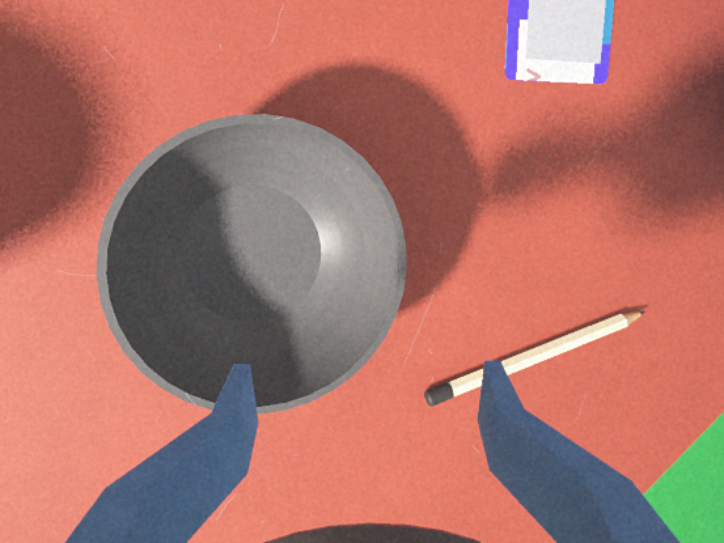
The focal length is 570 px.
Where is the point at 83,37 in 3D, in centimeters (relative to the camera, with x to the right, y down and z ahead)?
(-10.0, -8.4, 20.5)

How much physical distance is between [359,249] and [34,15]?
14.2cm

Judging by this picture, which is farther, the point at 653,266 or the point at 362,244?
the point at 653,266

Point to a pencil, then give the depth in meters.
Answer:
(532, 356), 0.279 meters

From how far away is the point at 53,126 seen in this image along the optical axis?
0.682 ft

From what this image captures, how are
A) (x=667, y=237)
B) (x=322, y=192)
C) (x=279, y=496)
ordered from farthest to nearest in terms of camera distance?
(x=667, y=237), (x=279, y=496), (x=322, y=192)

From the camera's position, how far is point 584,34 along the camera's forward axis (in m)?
0.260

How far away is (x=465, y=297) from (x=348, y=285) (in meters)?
0.064

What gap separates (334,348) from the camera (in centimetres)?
23.0

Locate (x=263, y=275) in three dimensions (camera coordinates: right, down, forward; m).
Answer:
(-0.041, 0.002, 0.237)

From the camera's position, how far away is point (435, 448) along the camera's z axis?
0.283 m

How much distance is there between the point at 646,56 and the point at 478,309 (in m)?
0.145

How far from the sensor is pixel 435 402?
0.268 m

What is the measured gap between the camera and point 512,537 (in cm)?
30.8

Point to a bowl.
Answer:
(252,261)

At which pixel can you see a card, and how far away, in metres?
(561, 18), 0.255 metres

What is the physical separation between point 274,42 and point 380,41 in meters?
0.044

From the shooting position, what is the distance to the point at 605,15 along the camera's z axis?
0.855 feet

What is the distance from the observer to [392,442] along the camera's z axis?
0.902 feet

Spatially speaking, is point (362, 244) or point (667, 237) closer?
point (362, 244)
